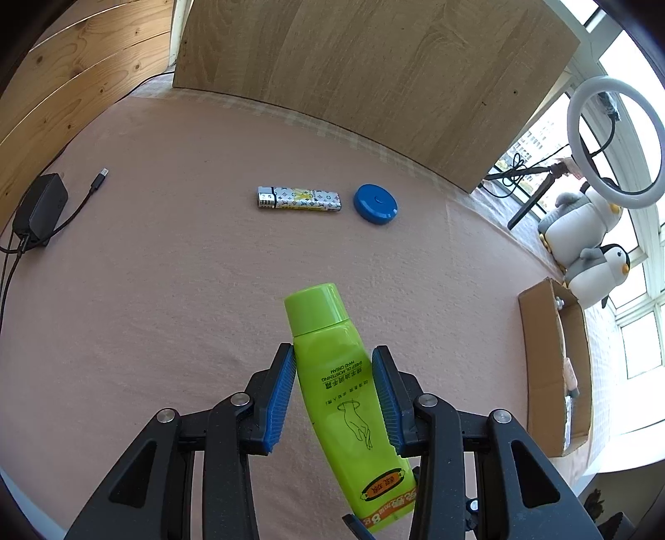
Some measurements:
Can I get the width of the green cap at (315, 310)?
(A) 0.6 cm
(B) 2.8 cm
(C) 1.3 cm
B
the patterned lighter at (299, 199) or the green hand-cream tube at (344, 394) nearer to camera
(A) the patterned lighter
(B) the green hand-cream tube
B
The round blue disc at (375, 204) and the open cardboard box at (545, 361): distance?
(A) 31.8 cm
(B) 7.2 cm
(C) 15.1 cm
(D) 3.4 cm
A
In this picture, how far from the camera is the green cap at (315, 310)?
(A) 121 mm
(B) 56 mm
A
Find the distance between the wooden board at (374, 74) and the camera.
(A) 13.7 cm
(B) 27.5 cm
B
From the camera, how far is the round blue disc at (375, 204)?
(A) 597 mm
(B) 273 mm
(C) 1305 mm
B
